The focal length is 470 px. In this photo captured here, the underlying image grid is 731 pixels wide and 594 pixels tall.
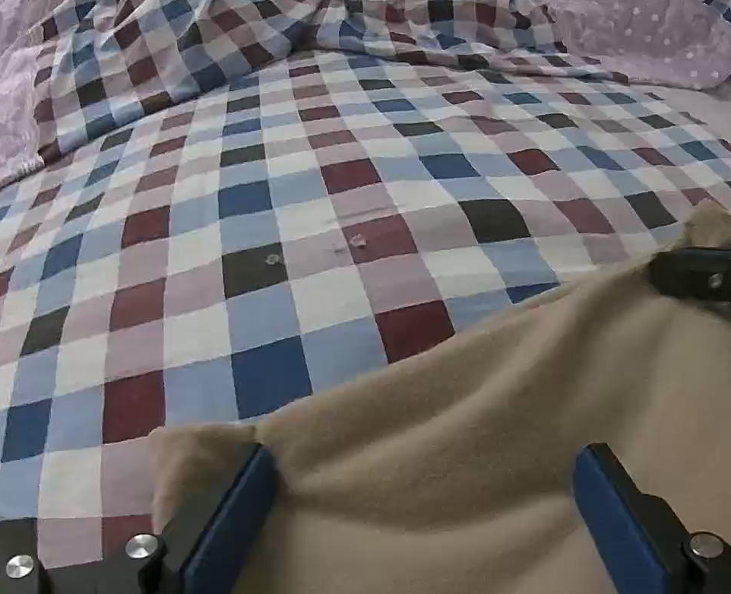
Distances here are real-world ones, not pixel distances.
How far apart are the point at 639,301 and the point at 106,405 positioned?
0.19 metres

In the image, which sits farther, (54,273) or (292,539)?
(54,273)

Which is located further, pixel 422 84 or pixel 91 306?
pixel 422 84

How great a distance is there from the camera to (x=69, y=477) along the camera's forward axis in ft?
0.40

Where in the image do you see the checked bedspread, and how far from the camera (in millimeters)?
(278, 227), 198 millimeters

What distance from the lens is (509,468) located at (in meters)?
0.11

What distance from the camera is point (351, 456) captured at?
4.46 inches

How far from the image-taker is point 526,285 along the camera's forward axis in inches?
6.52

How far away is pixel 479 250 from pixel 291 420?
0.338 ft

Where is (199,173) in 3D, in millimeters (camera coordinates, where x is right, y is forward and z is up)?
(-91, 239, 67)

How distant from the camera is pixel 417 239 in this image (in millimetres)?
187

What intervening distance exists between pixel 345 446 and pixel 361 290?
0.07 m

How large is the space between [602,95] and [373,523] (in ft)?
1.24

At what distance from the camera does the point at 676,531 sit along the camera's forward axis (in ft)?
0.22

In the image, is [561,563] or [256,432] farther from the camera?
[256,432]

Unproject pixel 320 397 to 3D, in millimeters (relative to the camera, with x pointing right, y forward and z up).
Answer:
(-12, 121, -26)

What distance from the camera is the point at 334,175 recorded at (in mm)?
225

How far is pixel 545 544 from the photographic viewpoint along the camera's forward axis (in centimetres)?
9.4
